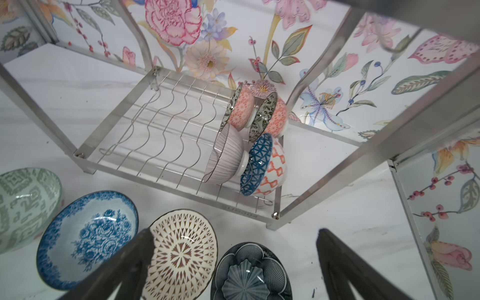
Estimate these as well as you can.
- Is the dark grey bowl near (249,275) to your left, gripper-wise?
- no
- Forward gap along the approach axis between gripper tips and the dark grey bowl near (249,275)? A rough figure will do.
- 9cm
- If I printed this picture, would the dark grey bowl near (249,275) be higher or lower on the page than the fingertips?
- lower
